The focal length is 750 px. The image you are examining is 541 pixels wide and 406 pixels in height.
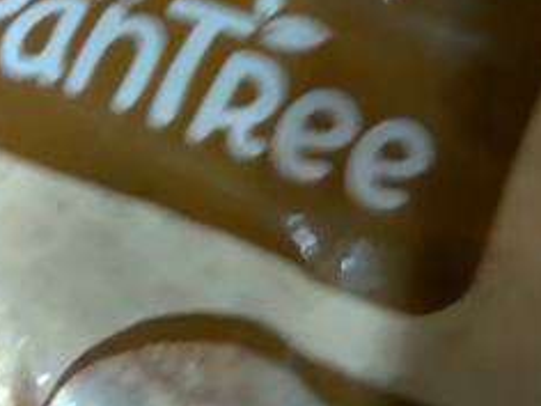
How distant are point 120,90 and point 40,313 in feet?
0.11

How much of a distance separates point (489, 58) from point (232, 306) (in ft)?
0.14

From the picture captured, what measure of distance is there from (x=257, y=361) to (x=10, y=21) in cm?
4.9

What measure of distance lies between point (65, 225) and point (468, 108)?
0.05m

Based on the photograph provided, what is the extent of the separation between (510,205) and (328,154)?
21 mm

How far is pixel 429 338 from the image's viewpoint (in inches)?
3.30

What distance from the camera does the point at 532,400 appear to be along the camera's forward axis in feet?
0.28

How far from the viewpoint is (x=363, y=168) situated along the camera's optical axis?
0.264ft

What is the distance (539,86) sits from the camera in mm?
77

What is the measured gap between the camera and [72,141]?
0.291 ft

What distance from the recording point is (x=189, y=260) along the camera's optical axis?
0.09 meters

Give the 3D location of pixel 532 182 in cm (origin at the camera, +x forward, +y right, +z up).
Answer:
(7.9, 2.9, 0.2)

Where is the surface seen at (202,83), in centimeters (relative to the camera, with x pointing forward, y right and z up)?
(8.2, -0.7, 1.3)

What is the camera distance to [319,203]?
8.2 cm

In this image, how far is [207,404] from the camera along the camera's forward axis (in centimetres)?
9.4

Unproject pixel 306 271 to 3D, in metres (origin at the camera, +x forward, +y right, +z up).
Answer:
(0.086, 0.004, -0.008)

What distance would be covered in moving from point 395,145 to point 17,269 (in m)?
0.05

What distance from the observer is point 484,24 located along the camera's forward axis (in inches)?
2.99
